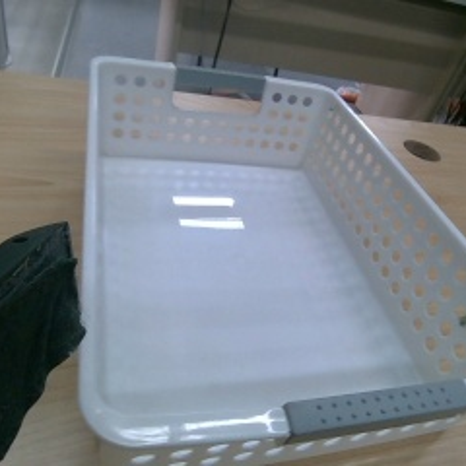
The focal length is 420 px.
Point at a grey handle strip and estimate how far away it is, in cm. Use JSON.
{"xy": [377, 408], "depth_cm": 16.7}
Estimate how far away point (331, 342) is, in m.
0.27
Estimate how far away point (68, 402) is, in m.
0.21
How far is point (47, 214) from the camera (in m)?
0.30
